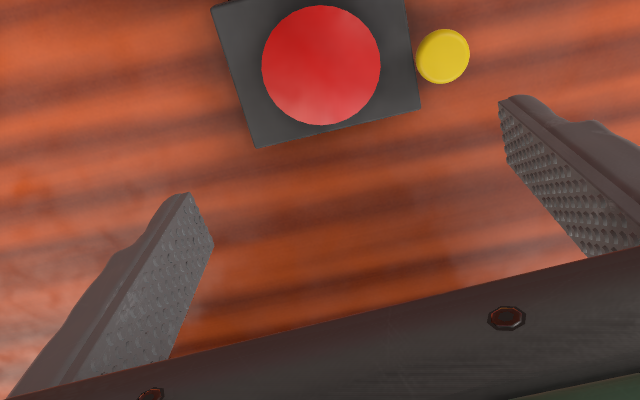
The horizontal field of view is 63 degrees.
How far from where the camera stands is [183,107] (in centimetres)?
34.6

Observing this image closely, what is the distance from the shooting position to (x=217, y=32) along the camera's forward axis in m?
0.303

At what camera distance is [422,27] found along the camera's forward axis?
32.5 centimetres

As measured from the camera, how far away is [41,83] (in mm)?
337

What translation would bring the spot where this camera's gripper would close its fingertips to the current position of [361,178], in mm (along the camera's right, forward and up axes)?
(20, 187, 8)

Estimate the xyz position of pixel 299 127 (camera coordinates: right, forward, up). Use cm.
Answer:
(-1.3, 33.0, 4.6)

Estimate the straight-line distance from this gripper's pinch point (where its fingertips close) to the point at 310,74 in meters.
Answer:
0.124

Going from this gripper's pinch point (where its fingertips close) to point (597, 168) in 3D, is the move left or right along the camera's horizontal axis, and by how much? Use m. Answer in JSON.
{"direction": "right", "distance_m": 0.051}

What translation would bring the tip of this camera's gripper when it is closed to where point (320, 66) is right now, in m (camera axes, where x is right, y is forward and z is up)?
(-0.009, 0.104, 0.067)

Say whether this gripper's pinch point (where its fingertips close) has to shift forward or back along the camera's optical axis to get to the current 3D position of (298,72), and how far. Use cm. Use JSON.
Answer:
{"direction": "forward", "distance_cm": 10.5}

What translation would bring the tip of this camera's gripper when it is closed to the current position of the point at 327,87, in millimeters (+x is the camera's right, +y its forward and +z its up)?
(-5, 110, 56)

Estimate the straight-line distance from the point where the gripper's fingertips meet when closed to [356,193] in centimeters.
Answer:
19.3

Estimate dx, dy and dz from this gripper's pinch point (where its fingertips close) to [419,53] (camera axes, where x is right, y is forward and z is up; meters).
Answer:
(0.046, 0.103, 0.074)

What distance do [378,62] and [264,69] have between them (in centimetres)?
6.5

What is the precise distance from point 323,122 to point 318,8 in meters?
0.065

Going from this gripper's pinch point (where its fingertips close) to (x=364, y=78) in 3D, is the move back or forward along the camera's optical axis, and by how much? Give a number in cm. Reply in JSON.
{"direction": "forward", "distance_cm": 11.1}

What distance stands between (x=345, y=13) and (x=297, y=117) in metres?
0.065

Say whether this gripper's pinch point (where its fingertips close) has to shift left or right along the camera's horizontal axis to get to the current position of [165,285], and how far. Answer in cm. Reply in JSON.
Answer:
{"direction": "left", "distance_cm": 5.5}

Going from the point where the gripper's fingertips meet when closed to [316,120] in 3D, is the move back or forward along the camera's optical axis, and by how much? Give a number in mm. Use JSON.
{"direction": "forward", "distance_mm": 124}

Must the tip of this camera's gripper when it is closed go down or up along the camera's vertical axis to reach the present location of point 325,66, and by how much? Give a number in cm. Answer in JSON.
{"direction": "up", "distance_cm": 6.7}
